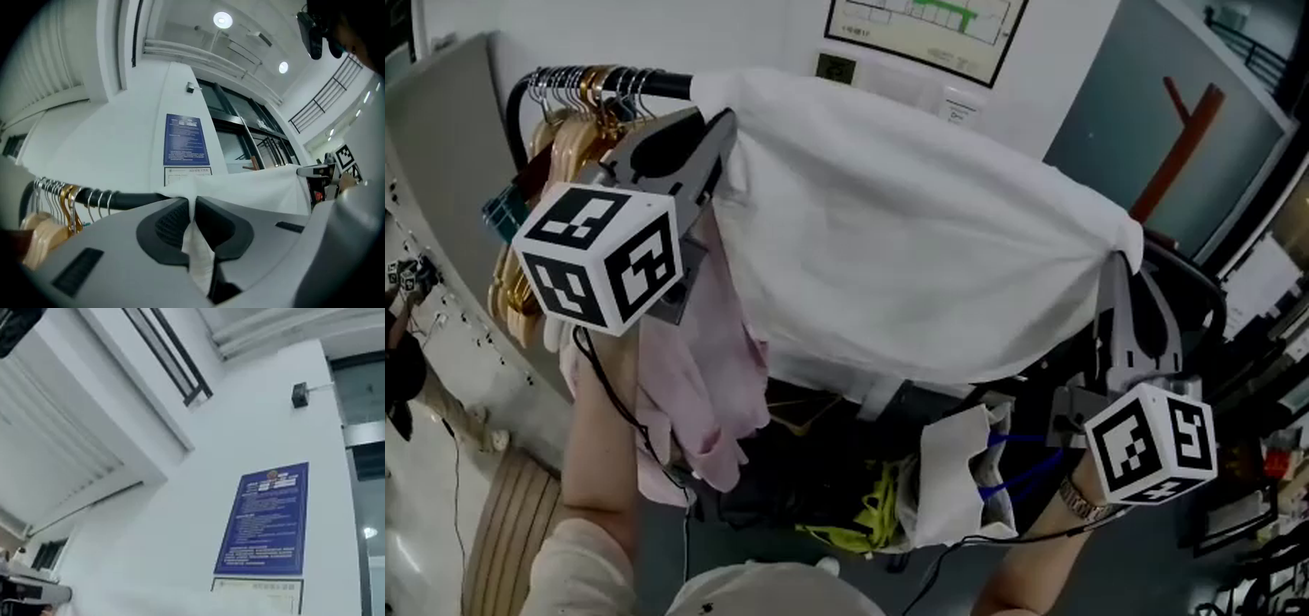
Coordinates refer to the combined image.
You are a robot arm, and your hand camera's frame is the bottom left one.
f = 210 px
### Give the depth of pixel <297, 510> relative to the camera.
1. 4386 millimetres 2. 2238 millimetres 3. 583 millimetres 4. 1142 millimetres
3. 583 millimetres

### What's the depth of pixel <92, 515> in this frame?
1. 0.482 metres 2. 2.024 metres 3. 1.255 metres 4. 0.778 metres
2. 2.024 metres

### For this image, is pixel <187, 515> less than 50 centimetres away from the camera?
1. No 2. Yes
1. No

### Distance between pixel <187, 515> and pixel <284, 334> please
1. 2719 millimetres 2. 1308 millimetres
1. 2719 millimetres

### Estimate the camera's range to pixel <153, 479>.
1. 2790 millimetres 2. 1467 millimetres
2. 1467 millimetres

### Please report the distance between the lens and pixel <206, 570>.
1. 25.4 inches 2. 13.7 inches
1. 25.4 inches

